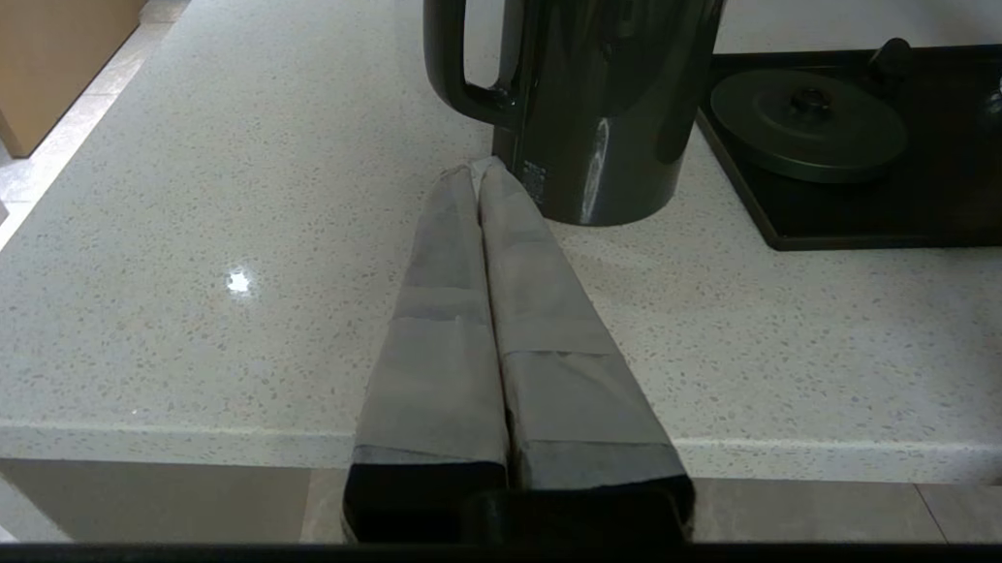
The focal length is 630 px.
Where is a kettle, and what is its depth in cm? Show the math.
Pixel: (611, 39)
Opposite edges: (423, 46), (714, 46)
Apparent size = 714 - 423 = 291 px
Actual size ≈ 17.2 cm
Depth = focal length × actual size / apparent size = 630 × 17.2 / 291 = 37.2 cm
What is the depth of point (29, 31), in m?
2.258
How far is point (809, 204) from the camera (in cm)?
45.2
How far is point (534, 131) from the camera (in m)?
0.421
